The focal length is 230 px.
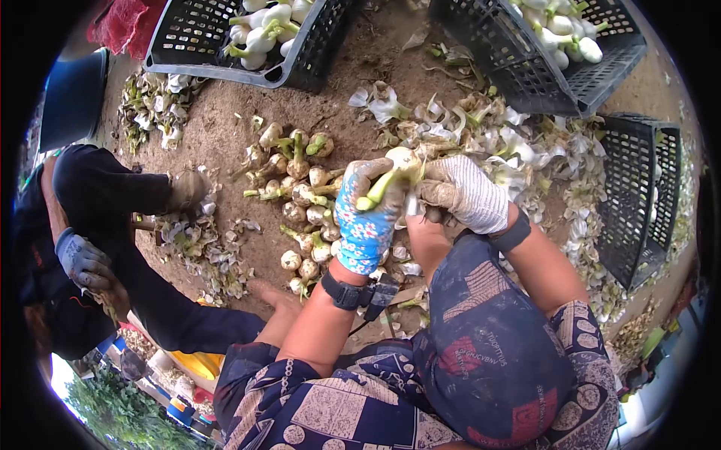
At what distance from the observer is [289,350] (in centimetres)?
27.8

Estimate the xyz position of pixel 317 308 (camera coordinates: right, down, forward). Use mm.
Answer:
(-61, 105, 284)

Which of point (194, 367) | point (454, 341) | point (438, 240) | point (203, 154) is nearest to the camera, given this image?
point (454, 341)

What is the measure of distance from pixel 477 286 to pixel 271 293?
562 millimetres

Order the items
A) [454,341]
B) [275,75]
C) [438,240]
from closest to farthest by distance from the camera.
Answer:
[454,341] → [275,75] → [438,240]

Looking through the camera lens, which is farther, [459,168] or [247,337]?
[247,337]

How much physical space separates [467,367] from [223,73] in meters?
0.416

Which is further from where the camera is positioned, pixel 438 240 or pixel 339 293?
pixel 438 240

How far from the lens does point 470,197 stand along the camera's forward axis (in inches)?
8.32

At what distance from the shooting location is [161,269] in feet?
2.395

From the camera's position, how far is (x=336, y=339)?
0.946 ft

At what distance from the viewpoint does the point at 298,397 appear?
17.4 cm

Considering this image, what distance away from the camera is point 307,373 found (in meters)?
0.246

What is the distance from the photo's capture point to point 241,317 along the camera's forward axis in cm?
69.2

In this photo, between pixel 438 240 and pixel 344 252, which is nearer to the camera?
pixel 344 252

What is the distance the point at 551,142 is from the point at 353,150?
0.454 m

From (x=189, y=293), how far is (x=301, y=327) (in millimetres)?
844

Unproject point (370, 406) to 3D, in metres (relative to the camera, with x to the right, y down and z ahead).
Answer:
(0.007, 0.172, 0.174)

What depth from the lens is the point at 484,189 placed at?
8.38 inches

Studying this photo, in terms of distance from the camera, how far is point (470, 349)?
163 mm

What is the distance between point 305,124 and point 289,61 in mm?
245

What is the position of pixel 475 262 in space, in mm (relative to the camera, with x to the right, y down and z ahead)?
(123, 38, 234)

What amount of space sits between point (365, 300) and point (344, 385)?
0.418 ft
